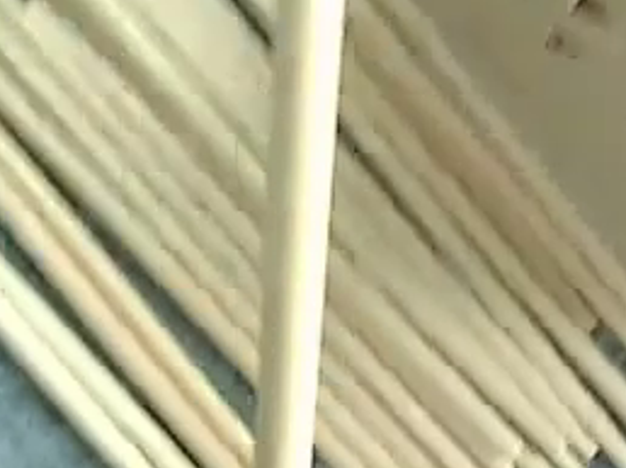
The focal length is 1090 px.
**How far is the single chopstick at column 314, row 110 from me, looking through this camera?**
0.100 m

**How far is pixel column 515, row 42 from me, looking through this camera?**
0.237 m

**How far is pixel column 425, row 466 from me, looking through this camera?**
0.231 m

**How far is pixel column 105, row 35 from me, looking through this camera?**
0.241 m

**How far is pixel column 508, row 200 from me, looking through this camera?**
0.249 m

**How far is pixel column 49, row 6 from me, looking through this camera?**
0.244 m

